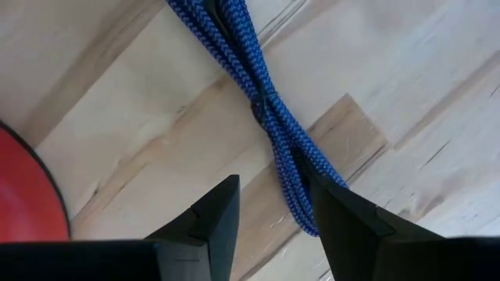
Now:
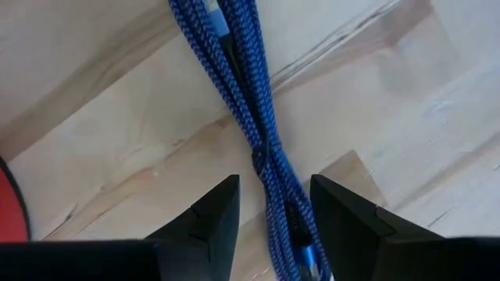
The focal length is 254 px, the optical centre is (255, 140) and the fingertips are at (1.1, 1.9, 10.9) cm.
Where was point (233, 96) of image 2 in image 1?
[224, 53]
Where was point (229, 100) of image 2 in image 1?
[221, 58]
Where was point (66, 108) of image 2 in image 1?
[75, 91]
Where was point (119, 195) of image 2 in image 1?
[136, 166]
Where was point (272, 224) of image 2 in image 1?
[283, 174]
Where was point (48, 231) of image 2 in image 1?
[80, 206]
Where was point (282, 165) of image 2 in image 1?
[281, 111]
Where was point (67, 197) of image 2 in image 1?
[91, 175]
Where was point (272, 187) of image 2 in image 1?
[275, 134]
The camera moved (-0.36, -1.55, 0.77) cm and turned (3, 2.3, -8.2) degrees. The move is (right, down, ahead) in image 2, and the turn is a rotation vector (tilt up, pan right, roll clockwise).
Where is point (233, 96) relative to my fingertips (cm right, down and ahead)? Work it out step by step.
Match in image 1: (224, 53)
Lens distortion: small
Without the rotation = (224, 53) rotated by (-3, -2.3, 8.2) degrees = (226, 63)
Shift in y = 63 - 96 = -33 px
Pixels from centre = 63 - 140 = -77 px
Depth = (focal length * move down - pixels from centre * move ahead) / shift = (254 * (-1.55) - (-77) * 0.77) / (-33) = (-393.7 - (-59.29)) / (-33) = -334.41 / (-33) = 10.1 cm
Right of the camera = (x - centre x) * depth / focal length = (233 - 255) * 10.1 / 254 = -0.9 cm
Down from the camera = (y - centre y) * depth / focal length = (96 - 140) * 10.1 / 254 = -1.7 cm
Offset = (right, down, depth) - fingertips = (-0.9, -1.7, 10.1) - (1.1, 1.9, 10.9) = (-2.0, -3.6, -0.8) cm
Would closing now pinch that exact spot? no
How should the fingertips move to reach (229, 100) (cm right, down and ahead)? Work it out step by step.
Match in image 1: (221, 58)
Lens distortion: small
Without the rotation = (221, 58) rotated by (-3, -2.3, 8.2) degrees = (222, 67)
Shift in y = 67 - 100 = -33 px
Pixels from centre = 67 - 140 = -73 px
Depth = (focal length * move down - pixels from centre * move ahead) / shift = (254 * (-1.55) - (-73) * 0.77) / (-33) = (-393.7 - (-56.21)) / (-33) = -337.49 / (-33) = 10.2 cm
Right of the camera = (x - centre x) * depth / focal length = (229 - 255) * 10.2 / 254 = -1.0 cm
Down from the camera = (y - centre y) * depth / focal length = (100 - 140) * 10.2 / 254 = -1.6 cm
Offset = (right, down, depth) - fingertips = (-1.0, -1.6, 10.2) - (1.1, 1.9, 10.9) = (-2.1, -3.5, -0.7) cm
Would closing now pinch that exact spot? no
